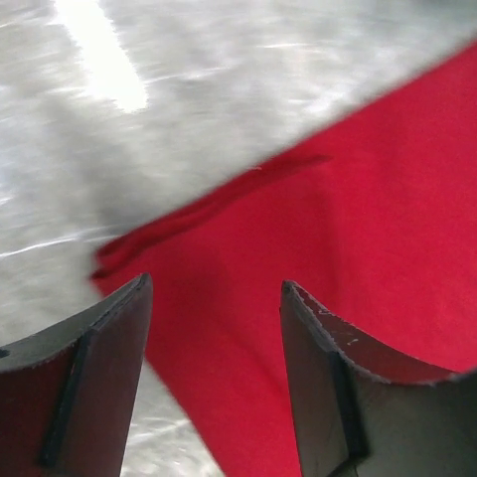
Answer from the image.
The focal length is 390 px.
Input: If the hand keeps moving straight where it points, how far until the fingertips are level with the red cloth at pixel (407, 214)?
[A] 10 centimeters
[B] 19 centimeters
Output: [A] 10 centimeters
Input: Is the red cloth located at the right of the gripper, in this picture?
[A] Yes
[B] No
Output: [A] Yes
